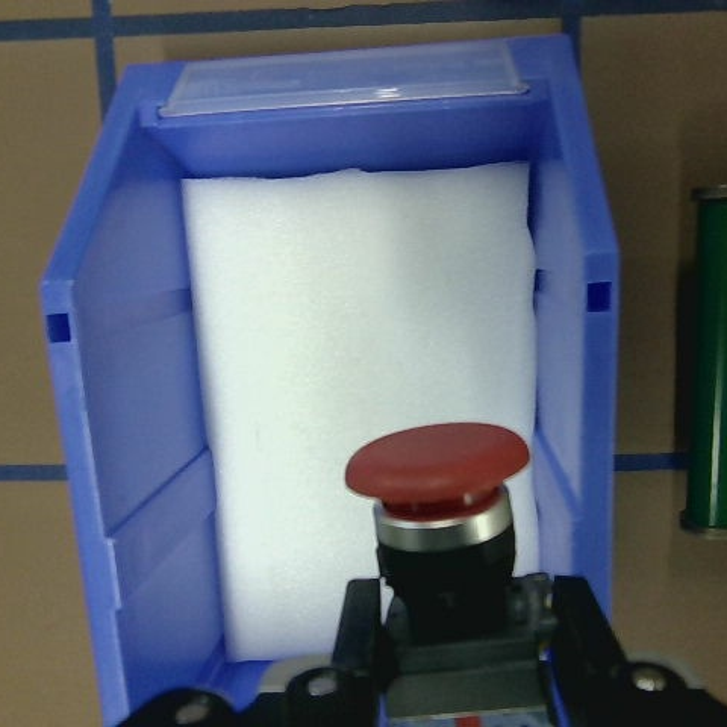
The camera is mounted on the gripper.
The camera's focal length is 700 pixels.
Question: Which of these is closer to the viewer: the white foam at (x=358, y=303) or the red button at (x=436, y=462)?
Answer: red button

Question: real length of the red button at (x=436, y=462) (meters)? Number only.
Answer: 0.034

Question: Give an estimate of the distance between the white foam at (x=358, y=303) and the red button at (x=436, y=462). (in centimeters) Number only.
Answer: 22.8

